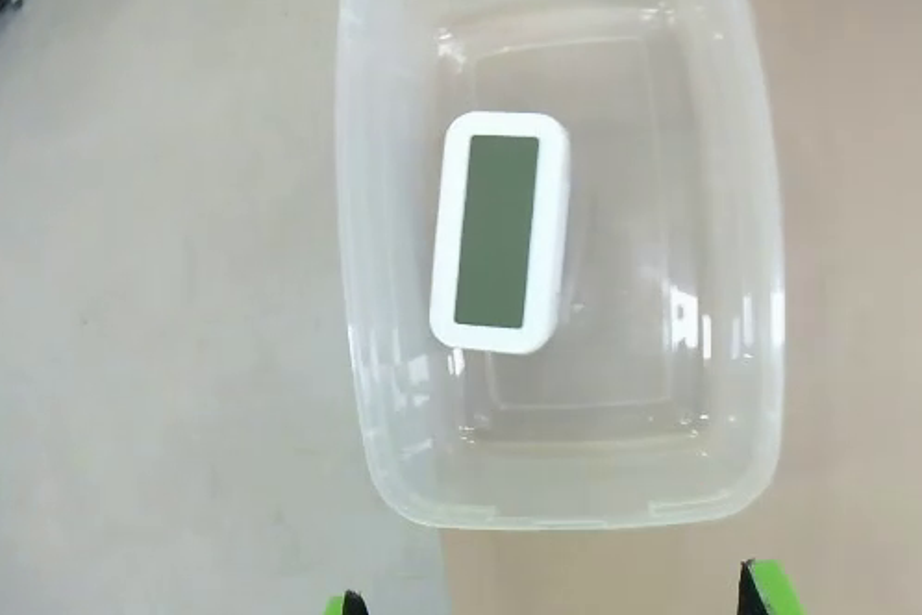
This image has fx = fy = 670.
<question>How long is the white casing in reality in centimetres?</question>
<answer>13.6</answer>
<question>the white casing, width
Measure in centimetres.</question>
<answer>7.3</answer>
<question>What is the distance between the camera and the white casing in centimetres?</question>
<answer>36.2</answer>
